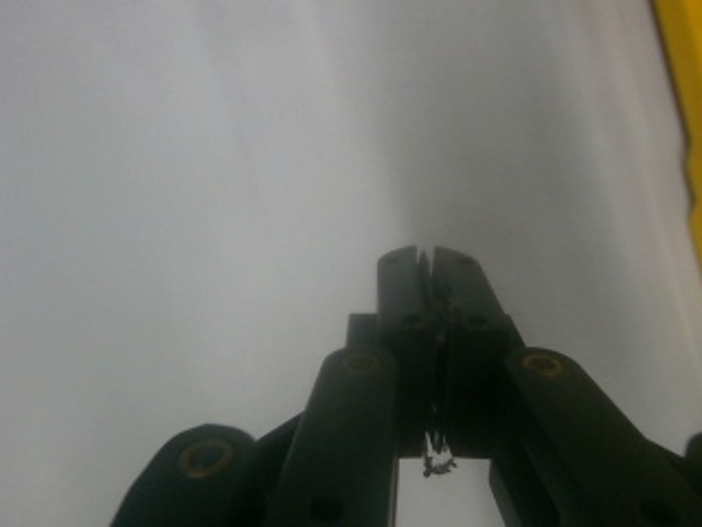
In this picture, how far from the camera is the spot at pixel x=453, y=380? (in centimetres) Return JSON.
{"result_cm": 8.0}

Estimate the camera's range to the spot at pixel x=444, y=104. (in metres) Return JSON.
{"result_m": 0.201}

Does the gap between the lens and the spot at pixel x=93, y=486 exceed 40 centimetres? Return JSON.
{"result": false}

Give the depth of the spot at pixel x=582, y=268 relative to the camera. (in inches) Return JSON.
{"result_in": 8.1}

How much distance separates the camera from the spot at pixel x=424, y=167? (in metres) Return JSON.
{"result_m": 0.203}

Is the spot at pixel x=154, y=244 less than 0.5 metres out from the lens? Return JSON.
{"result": true}

